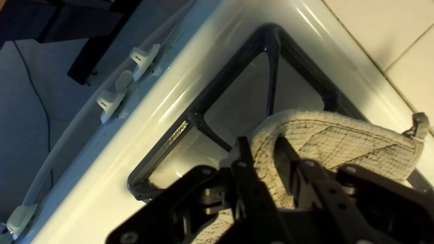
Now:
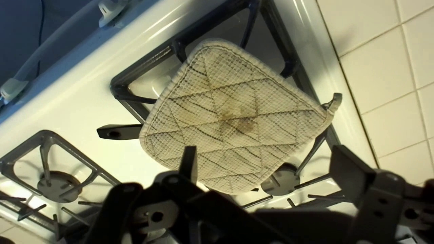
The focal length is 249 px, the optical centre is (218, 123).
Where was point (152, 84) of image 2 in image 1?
[174, 169]
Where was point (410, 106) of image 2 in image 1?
out of view
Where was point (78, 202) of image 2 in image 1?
out of view
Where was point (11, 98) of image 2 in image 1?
[20, 230]
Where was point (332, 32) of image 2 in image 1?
[368, 48]
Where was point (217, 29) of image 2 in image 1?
[234, 85]
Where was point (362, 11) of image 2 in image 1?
[395, 14]
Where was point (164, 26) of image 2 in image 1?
[175, 101]
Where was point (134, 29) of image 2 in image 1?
[142, 114]
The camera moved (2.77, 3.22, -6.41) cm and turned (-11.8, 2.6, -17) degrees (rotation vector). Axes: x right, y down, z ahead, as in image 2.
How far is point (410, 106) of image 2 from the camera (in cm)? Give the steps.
Same point in image 1: out of view, so can't triangulate
Depth: about 38.9 cm
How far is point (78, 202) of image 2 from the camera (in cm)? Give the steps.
Same point in image 1: out of view, so can't triangulate
Depth: about 56.2 cm
